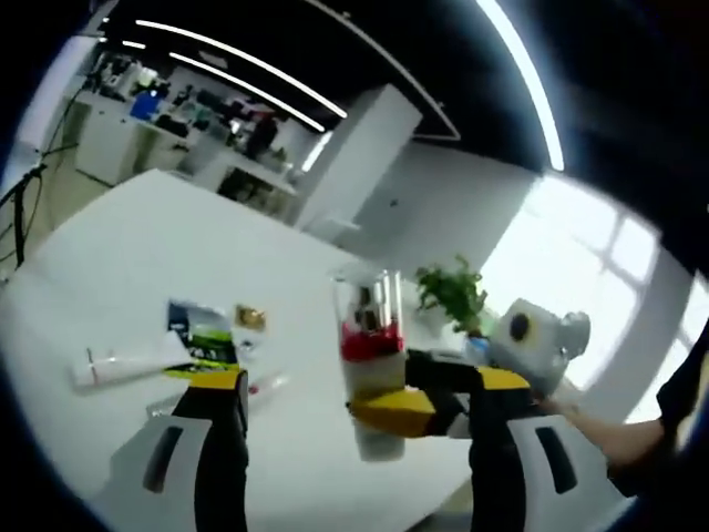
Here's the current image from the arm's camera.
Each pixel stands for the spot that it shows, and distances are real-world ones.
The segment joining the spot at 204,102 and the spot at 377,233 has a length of 4.78 m.
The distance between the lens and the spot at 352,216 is 3.25 m.
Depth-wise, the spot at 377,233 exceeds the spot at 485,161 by 1.00 m.
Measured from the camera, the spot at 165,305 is 0.29 m away.
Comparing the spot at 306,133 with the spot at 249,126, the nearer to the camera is the spot at 249,126.
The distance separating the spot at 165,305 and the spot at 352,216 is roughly 3.05 m.
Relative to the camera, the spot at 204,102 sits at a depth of 3.37 m.
